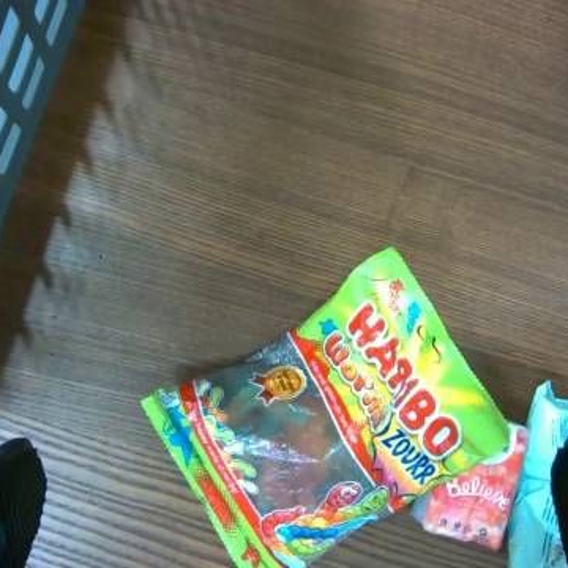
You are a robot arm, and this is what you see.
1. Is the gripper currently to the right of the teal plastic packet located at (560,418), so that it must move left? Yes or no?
no
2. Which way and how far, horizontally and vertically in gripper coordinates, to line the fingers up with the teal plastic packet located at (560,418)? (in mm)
It's 157 mm right and 135 mm down in the gripper's frame.
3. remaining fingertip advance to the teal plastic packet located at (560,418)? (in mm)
I'd say 170 mm.
